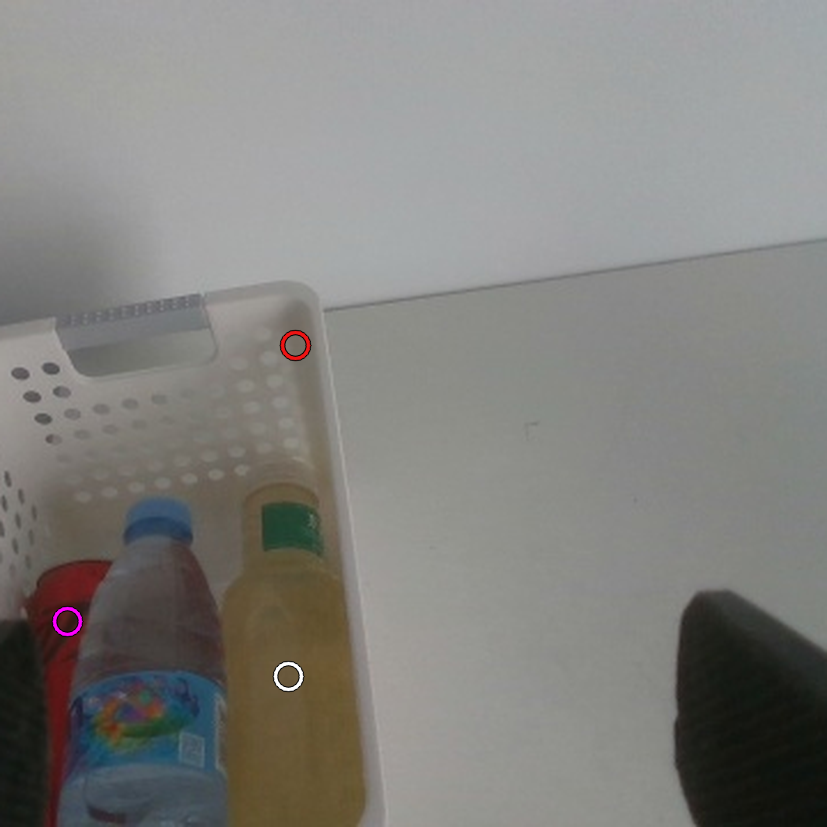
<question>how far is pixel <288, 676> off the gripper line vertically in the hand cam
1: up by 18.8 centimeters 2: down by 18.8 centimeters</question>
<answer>2</answer>
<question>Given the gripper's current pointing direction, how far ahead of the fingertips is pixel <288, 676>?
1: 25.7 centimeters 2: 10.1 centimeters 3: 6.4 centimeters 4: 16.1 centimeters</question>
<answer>1</answer>
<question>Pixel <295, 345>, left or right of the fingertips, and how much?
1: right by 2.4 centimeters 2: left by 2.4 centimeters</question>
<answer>2</answer>
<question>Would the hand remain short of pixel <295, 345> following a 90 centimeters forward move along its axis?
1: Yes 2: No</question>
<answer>2</answer>
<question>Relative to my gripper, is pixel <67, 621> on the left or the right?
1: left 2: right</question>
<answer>1</answer>
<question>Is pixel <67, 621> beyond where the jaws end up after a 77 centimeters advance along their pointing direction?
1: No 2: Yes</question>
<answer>1</answer>
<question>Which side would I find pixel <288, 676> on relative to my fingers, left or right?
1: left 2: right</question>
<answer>1</answer>
